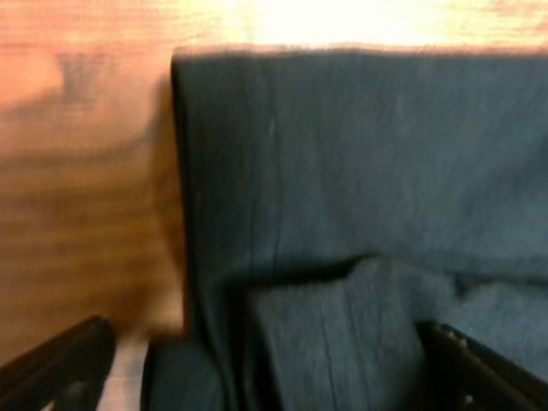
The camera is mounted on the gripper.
<question>depth of point (78,242)
In mm, please. A rough figure will do.</question>
<answer>95 millimeters.</answer>
<question>How far into the scene is point (224,177), counting from the camera (mm)? A rough figure will do.</question>
<answer>97 millimeters.</answer>
<question>What depth would a depth sensor at the camera report for point (45,40) (mm)? A rough figure will do.</question>
<answer>90 millimeters.</answer>
<question>From this vantage point, how far off is point (434,163) (mm)? A rough figure will do.</question>
<answer>107 millimeters.</answer>
<question>In this picture, how far from the camera is point (156,375) (mm)? A rough figure will do.</question>
<answer>92 millimeters.</answer>
<question>Estimate the distance that separates point (45,40) and point (224,177). In mm, please. A rough figure will do.</question>
<answer>55 millimeters.</answer>
<question>How far apart are point (156,375) and point (78,242) in real space, point to point (mm)? A rough figure will do.</question>
<answer>39 millimeters.</answer>
